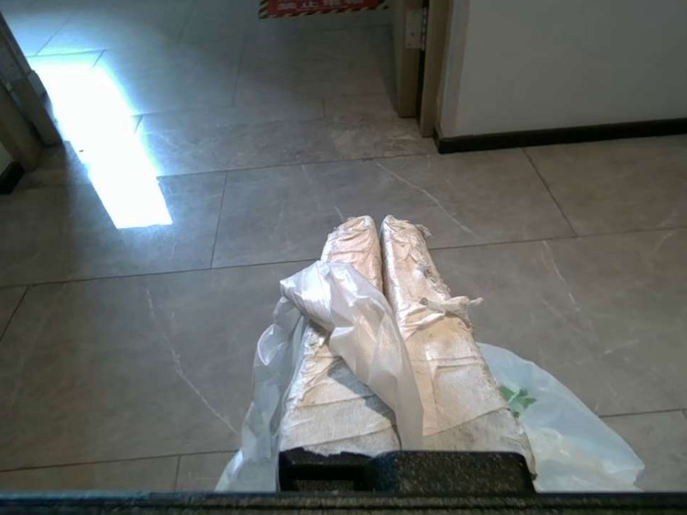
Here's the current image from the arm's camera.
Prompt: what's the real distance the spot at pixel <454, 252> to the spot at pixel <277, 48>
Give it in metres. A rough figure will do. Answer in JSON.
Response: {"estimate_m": 1.32}

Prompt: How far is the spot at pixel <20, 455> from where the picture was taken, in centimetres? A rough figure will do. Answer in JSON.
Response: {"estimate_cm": 75}

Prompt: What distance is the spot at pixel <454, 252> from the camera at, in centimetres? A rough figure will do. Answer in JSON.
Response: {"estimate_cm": 103}

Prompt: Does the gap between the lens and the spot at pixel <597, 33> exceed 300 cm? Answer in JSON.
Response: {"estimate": false}

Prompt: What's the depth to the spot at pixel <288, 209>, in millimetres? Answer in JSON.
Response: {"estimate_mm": 1160}

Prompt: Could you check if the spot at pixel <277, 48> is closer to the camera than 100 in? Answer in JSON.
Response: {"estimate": true}

